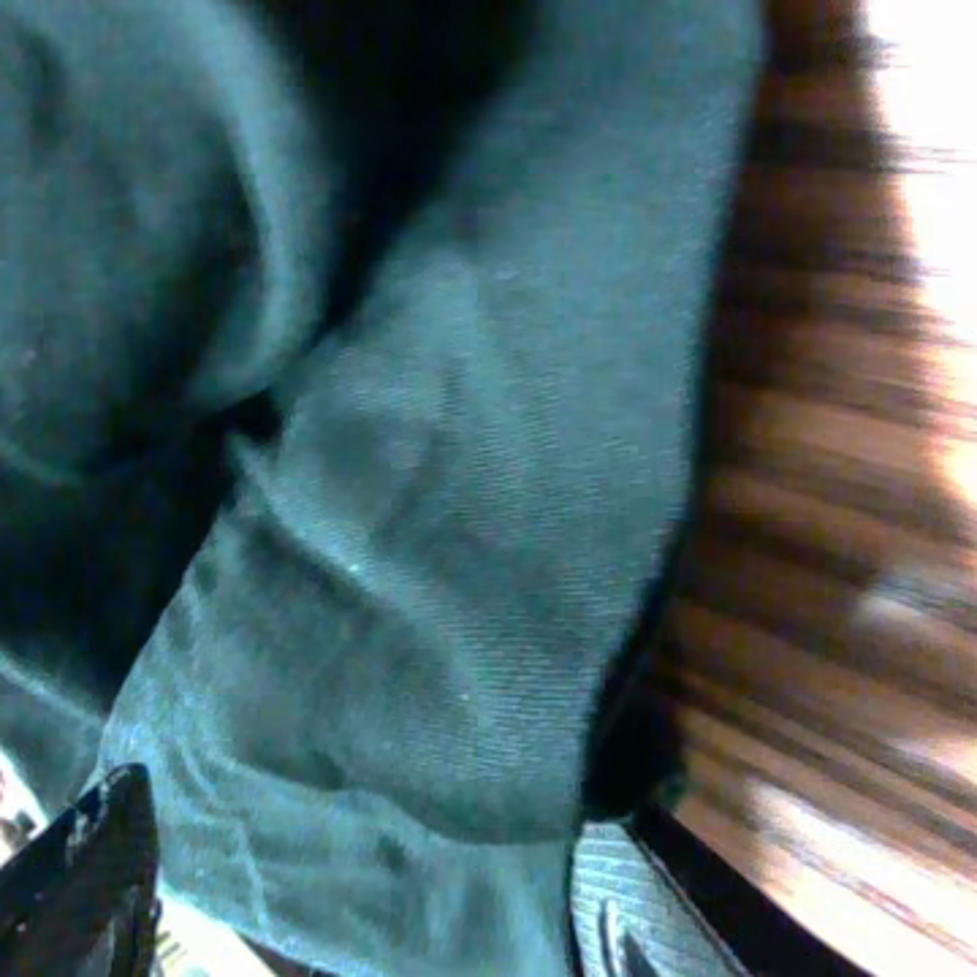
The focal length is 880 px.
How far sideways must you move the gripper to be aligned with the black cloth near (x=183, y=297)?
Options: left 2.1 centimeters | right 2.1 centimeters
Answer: left 2.1 centimeters
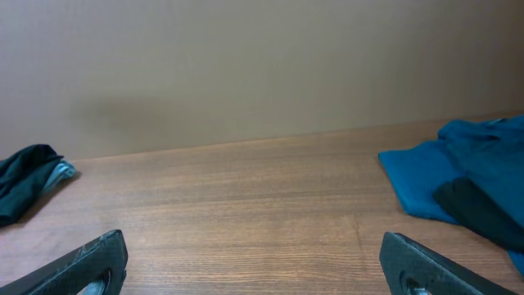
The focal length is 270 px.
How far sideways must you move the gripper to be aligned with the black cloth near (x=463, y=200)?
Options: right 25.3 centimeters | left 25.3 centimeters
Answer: right 25.3 centimeters
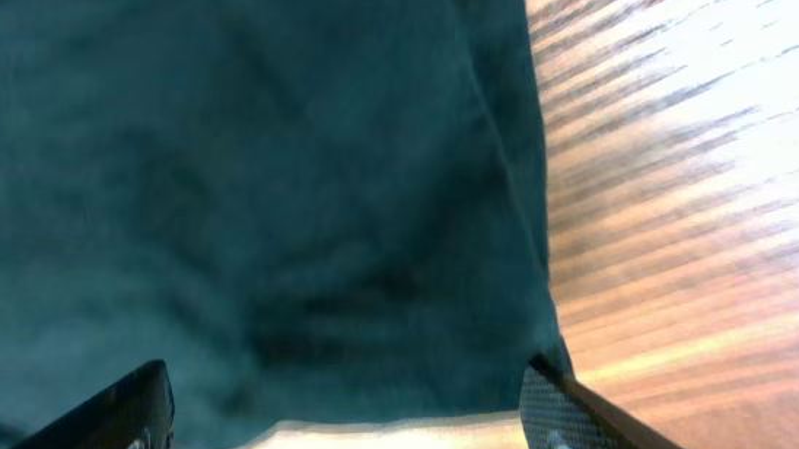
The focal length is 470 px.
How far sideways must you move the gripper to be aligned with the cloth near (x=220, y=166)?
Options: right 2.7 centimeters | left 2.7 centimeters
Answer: left 2.7 centimeters
